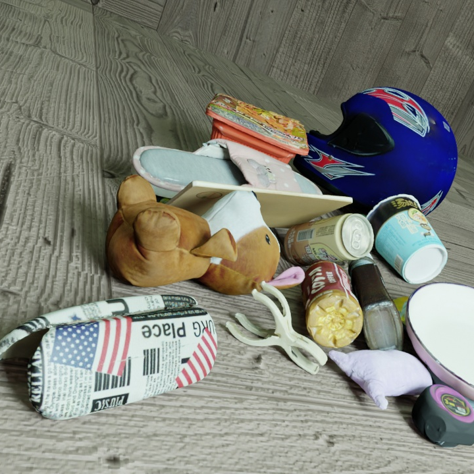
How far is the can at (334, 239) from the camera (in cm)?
78.0
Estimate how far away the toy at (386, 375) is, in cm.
60.4
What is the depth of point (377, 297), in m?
0.708
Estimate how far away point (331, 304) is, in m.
0.648
